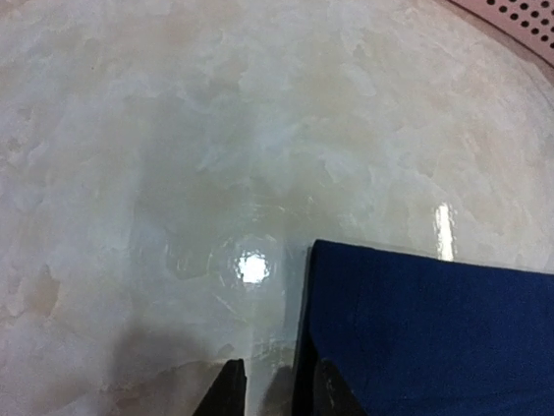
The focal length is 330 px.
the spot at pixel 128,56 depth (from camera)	6.0 inches
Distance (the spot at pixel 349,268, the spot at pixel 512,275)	4.0 inches
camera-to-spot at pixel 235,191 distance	5.5 inches
